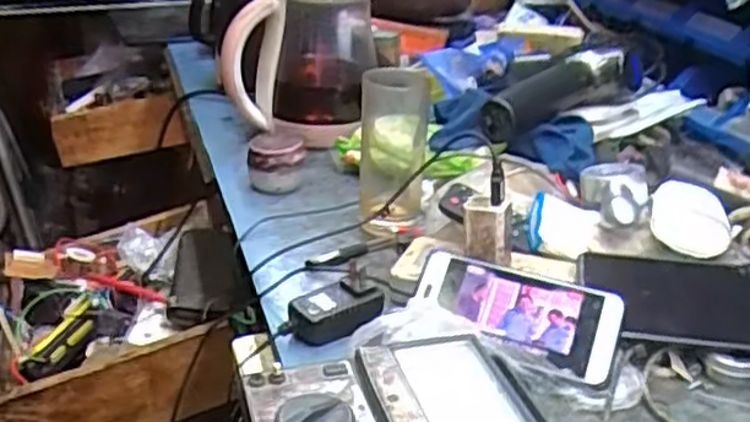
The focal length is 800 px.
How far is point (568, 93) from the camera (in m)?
0.884
